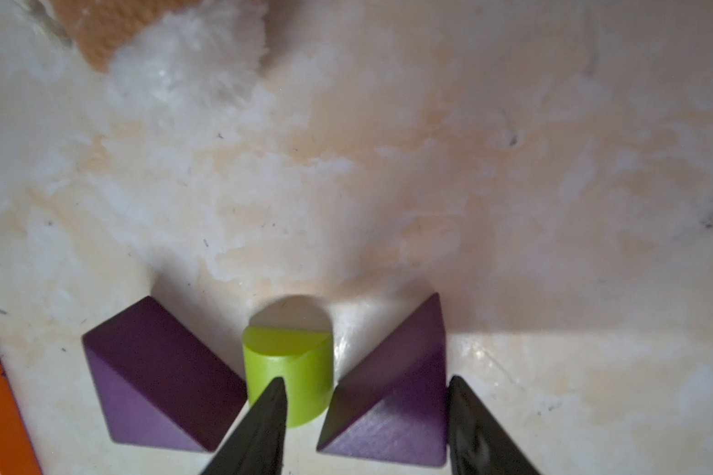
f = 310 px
### In this photo, which way should my eyes move to go from the inner purple triangle at (156, 382) to the lime-green stub at (288, 372), right or left?
right

### In the camera's image, would moving the outer purple triangle at (394, 406) straight to the left head it toward the inner purple triangle at (156, 382)?
yes

